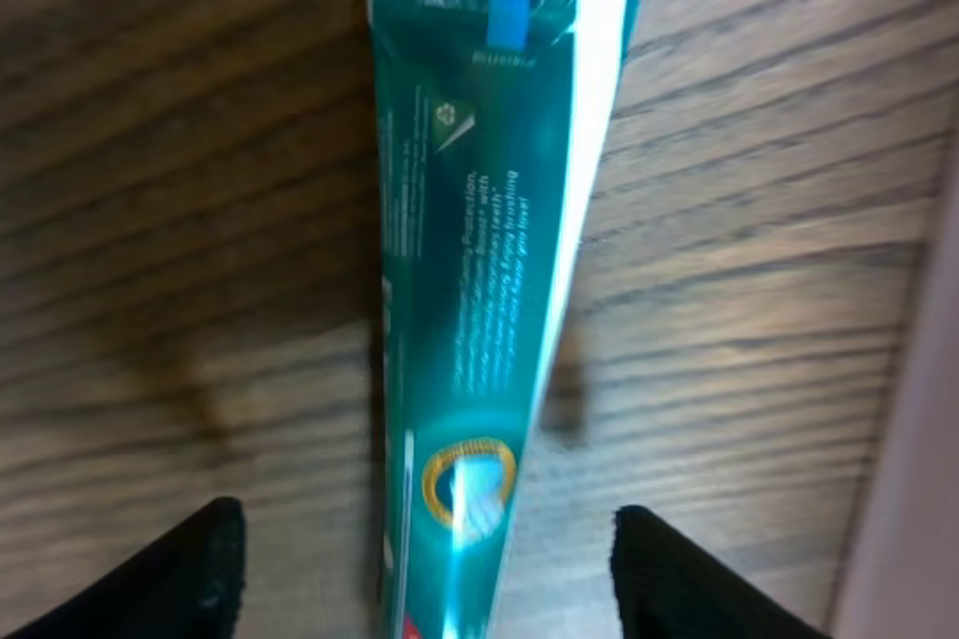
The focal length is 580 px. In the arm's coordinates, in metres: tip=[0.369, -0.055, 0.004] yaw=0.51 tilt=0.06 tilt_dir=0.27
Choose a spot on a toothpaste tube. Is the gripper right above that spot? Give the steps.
Toothpaste tube: at (467, 304)
Spot straight below the gripper: (429, 525)
Error right in the picture ≈ 0.005 m
Error up in the picture ≈ 0.042 m
Picture right, in the arm's axes = (cos(yaw), sin(yaw)) = (cos(0.51), sin(0.51)) = (0.873, 0.488)
Picture up, in the arm's axes = (-sin(yaw), cos(yaw)) = (-0.488, 0.873)
Move = error right * picture right + error up * picture up = 0.005 * (0.873, 0.488) + 0.042 * (-0.488, 0.873) = (-0.016, 0.039) m
New position = tip + move = (0.369, -0.055) + (-0.016, 0.039) = (0.353, -0.016) m
Distance to move = sqrt((-0.016)^2 + 0.039^2) = 0.042 m
Lined up (within 0.02 m)? 0.042 >= 0.02, so no
